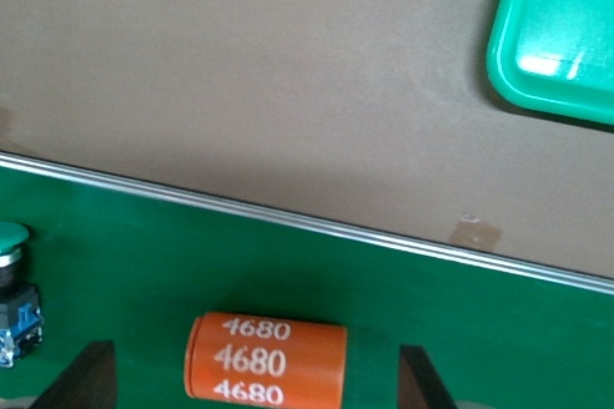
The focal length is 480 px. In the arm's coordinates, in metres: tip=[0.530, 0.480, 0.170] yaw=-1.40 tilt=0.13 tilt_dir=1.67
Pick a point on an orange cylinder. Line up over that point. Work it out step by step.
Orange cylinder: at (266, 364)
Spot straight below the gripper: (296, 269)
Gap right in the image ≈ -0.011 m
Gap up in the image ≈ -0.038 m
Image right, in the arm's axes = (cos(yaw), sin(yaw)) = (cos(-1.40), sin(-1.40)) = (0.170, -0.985)
Image up, in the arm's axes = (-sin(yaw), cos(yaw)) = (0.985, 0.170)
Move = gap right · image right + gap up · image up = -0.011 · (0.170, -0.985) + (-0.038) · (0.985, 0.170) = (-0.039, 0.004) m
Target = tip + move = (0.530, 0.480) + (-0.039, 0.004) = (0.491, 0.484) m
Length of the move = √((-0.039)² + 0.004²) = 0.039 m
Lined up to begin with (within 0.02 m)? 0.039 ≥ 0.02, so no
